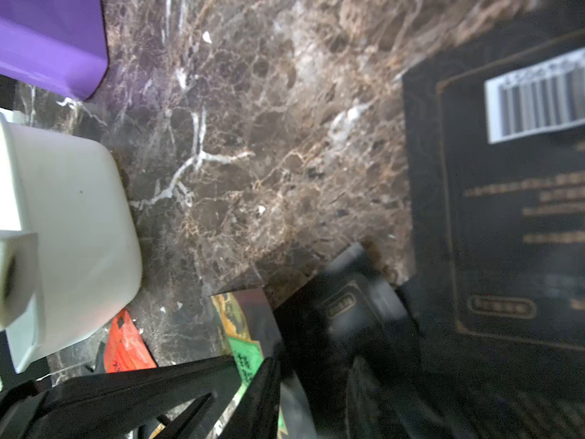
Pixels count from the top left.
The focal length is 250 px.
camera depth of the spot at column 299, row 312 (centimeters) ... 11.5
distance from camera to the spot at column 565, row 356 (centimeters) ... 5.8
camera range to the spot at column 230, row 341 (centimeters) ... 14.1
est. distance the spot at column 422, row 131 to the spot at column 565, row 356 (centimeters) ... 6.9
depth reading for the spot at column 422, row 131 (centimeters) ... 7.7
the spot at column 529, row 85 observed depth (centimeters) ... 6.0
